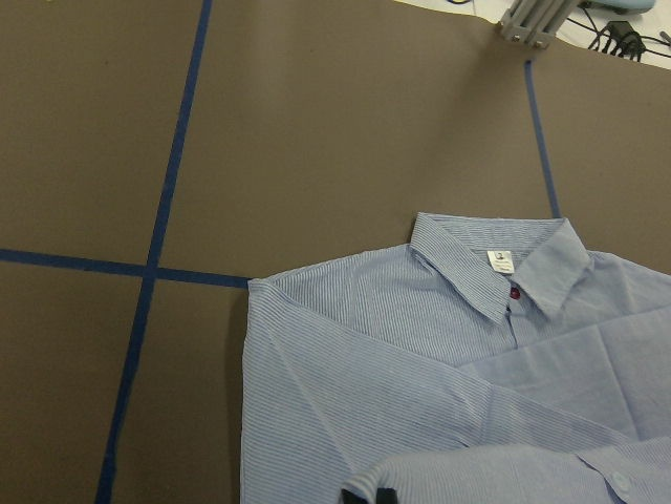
| measured depth of the point at (36, 227) | 391mm |
| estimated depth of the point at (370, 278) | 439mm |
| which farther the point at (588, 218) vs the point at (128, 148) | the point at (588, 218) |
| nearer item, the point at (73, 202) vs the point at (576, 238) | the point at (73, 202) |
| the point at (477, 139) distance from lens | 548mm |
| the point at (576, 238) distance from the point at (477, 139) | 151mm |
